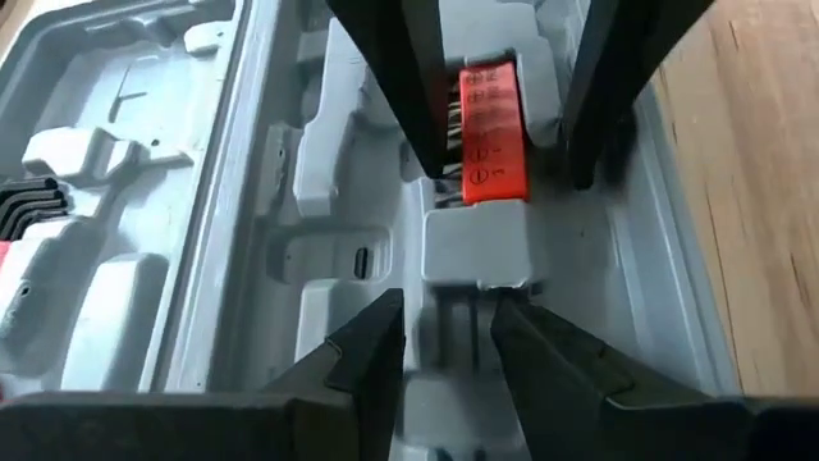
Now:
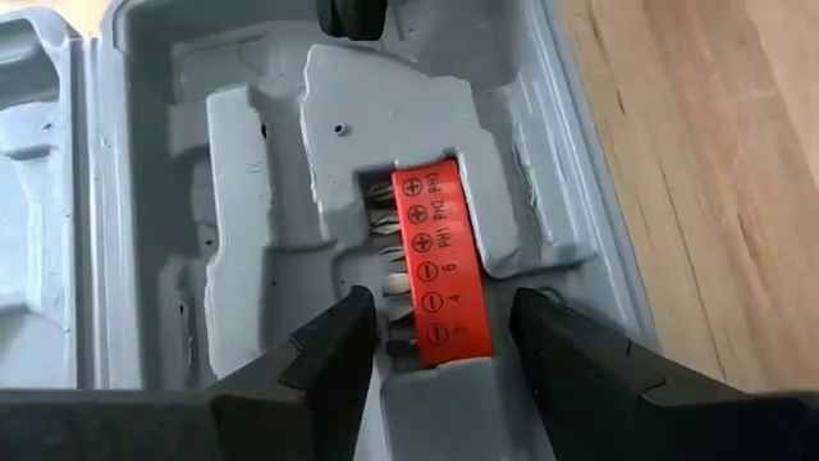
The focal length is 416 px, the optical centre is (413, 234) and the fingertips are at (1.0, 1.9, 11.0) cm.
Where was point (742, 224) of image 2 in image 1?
[795, 266]
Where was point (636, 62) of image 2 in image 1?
[700, 101]
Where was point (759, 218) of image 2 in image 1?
[813, 257]
